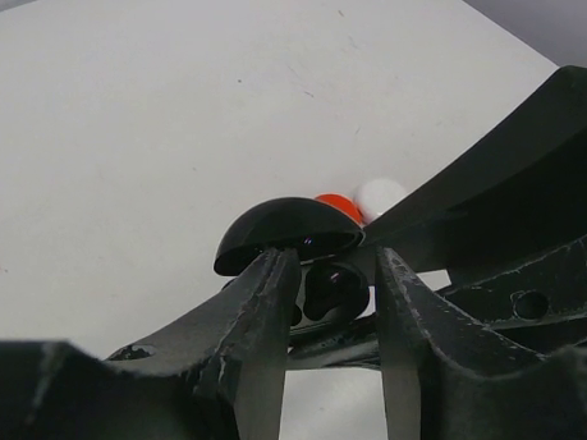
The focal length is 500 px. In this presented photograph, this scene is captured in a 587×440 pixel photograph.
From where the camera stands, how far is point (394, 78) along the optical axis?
54.6cm

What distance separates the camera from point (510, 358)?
0.228ft

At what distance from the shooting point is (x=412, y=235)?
0.541 ft

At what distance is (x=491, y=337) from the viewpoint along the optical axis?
0.269 feet

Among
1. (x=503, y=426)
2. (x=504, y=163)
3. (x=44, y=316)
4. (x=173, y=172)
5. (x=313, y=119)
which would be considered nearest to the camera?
(x=503, y=426)

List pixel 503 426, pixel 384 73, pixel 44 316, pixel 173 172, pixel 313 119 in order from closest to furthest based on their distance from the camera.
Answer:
pixel 503 426, pixel 44 316, pixel 173 172, pixel 313 119, pixel 384 73

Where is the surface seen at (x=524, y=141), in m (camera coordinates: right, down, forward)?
(0.069, -0.024, 0.144)

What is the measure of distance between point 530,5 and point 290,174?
412 millimetres

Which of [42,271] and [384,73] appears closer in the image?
[42,271]

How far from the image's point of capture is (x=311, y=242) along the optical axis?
15.2 cm

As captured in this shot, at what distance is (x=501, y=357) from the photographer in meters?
0.070

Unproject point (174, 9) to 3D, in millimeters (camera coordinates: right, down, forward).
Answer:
(-137, -243, 578)

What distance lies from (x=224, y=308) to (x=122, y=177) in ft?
1.246

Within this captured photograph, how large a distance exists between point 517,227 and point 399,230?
4.3 centimetres

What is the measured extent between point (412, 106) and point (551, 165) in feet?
1.307

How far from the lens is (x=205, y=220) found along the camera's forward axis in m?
0.431

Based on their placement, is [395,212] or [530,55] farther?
[530,55]

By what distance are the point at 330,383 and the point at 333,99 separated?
0.289 m

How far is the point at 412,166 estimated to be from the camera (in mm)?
481

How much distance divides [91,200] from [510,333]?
37.7 cm

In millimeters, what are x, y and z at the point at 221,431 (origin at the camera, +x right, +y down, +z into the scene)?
(-9, 28, 69)

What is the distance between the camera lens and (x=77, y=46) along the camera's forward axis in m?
0.531

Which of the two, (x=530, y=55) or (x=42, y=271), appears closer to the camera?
(x=42, y=271)
